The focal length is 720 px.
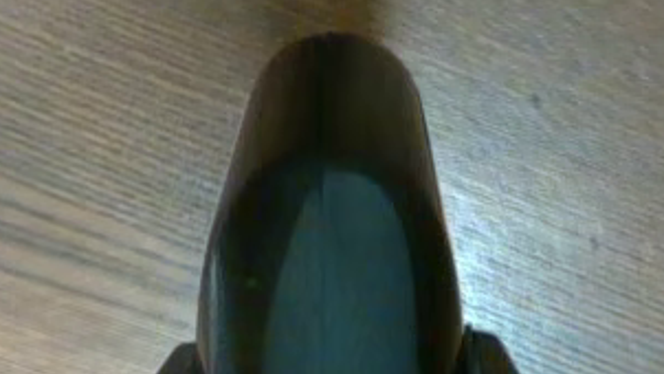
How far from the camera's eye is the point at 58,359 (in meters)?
0.204

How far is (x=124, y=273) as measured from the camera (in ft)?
0.627

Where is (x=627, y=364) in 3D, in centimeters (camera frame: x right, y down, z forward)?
(8.2, 4.9, 20.8)

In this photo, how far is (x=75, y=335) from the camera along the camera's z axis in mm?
200

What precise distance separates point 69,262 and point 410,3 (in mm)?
111

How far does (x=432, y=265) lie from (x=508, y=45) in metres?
0.093

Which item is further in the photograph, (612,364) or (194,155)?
(612,364)

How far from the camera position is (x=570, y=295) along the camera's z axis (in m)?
0.197

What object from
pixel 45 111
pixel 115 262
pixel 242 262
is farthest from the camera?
pixel 115 262

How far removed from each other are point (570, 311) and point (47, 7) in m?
0.155

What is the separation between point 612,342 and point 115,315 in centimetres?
13.7

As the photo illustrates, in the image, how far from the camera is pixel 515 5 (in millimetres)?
161

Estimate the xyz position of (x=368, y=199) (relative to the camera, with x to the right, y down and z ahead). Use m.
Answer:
(0.004, 0.001, 0.088)

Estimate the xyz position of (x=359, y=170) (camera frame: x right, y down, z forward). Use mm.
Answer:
(3, -2, 91)

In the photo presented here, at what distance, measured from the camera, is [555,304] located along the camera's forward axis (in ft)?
0.652

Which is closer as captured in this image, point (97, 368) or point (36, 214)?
point (36, 214)

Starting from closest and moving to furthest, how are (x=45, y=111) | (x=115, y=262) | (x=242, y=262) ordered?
1. (x=242, y=262)
2. (x=45, y=111)
3. (x=115, y=262)

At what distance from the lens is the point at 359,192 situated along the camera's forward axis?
89 millimetres

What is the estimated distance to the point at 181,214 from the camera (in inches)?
7.22

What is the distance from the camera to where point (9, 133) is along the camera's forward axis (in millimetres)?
172

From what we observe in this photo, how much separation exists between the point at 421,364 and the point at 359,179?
0.024 meters
